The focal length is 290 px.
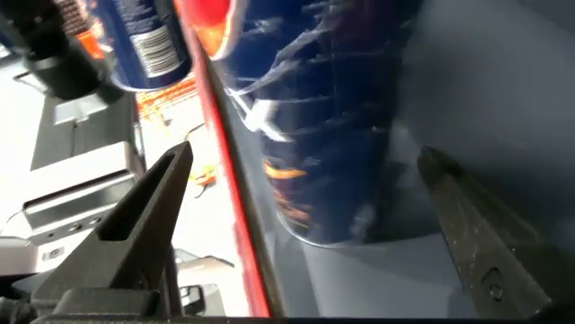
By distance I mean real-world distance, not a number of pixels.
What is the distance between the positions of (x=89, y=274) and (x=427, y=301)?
0.168m

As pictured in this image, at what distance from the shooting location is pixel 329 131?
3.53 inches

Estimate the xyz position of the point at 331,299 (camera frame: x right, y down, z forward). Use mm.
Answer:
(27, 82, 173)

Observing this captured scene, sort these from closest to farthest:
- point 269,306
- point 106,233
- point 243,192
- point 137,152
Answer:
point 106,233 → point 269,306 → point 243,192 → point 137,152

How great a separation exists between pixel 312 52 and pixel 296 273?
0.151 m

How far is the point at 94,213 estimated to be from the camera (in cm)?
37.6

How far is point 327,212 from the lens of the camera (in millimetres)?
141

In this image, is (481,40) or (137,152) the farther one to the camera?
(137,152)

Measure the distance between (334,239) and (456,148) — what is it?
11.7 centimetres

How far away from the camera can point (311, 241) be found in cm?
18.6

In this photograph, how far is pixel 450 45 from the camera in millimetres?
274

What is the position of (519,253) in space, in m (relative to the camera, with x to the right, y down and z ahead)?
(0.057, 0.023, 0.071)

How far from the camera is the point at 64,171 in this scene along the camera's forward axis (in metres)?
0.385

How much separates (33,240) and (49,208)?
40mm

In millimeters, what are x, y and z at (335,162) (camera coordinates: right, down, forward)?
(18, 1, 105)

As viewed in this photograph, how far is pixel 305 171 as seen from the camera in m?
0.109

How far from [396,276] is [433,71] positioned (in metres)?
0.180

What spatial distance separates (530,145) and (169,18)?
0.276m

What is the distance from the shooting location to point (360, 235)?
0.181 metres

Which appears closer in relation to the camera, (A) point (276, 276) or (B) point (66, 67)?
(A) point (276, 276)

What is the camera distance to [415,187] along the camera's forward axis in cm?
20.4

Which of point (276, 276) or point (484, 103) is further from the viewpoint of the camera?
point (484, 103)

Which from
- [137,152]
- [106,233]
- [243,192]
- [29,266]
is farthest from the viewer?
[137,152]
